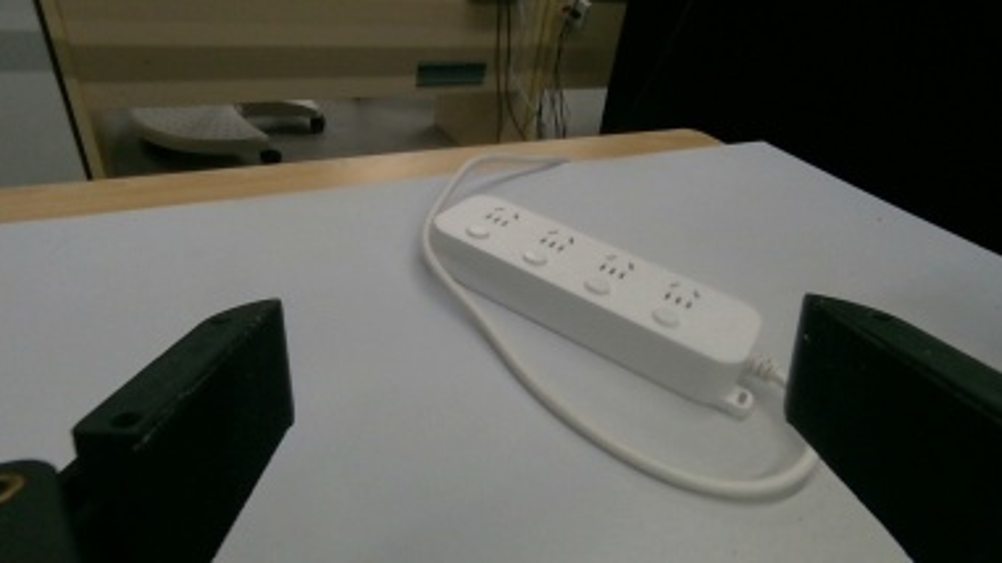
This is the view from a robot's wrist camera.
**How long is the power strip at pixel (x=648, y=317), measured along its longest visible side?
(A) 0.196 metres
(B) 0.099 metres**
(A) 0.196 metres

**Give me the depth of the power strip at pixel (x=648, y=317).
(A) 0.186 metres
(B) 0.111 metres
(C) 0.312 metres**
(C) 0.312 metres

